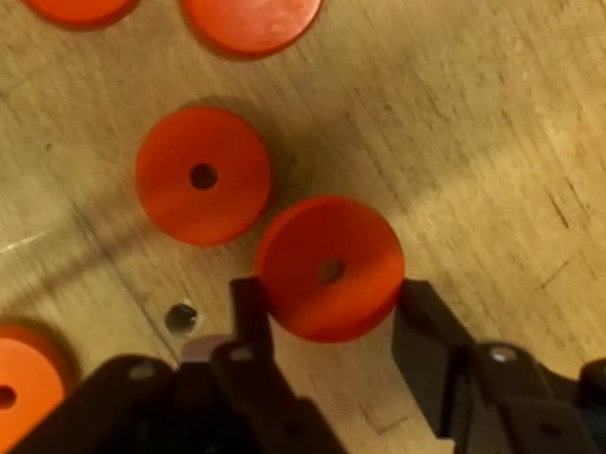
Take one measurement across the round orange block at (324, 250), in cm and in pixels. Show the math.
Real span: about 3.7 cm
Edges: (305, 200), (357, 336)
Span in the image = sqrt((357 - 305)^2 + (336 - 200)^2) = 146 px
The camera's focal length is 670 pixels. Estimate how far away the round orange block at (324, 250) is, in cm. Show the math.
Depth = focal length * real span / span in the image = 670 * 3.7 / 146 = 17.0 cm
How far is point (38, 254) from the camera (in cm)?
18.4
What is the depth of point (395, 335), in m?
0.173
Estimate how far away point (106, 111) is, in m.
0.176
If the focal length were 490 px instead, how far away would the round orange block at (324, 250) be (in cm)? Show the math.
Depth = focal length * real span / span in the image = 490 * 3.7 / 146 = 12.4 cm
